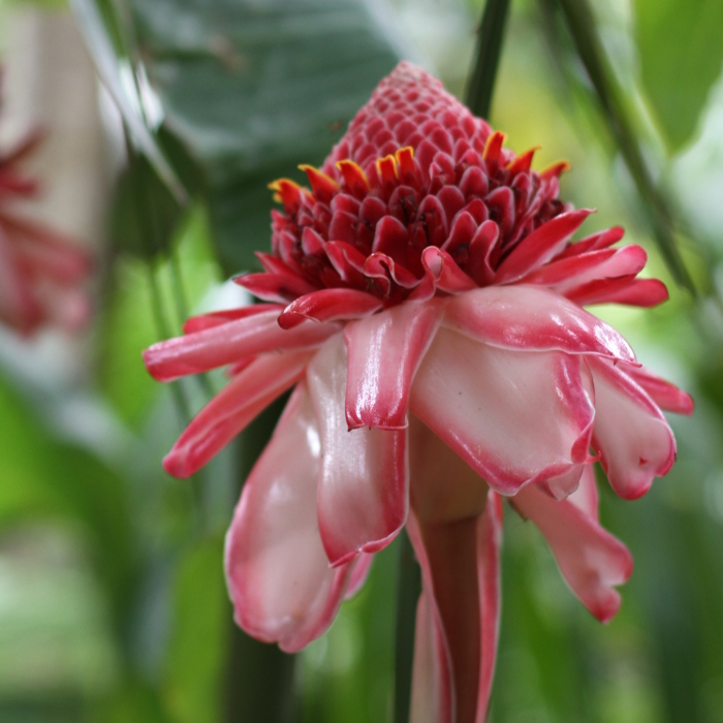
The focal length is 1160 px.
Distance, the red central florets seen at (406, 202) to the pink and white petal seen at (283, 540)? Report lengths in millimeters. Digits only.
80
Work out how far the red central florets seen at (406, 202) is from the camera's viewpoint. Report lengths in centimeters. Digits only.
26.1
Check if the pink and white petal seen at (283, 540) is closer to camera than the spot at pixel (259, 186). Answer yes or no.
yes
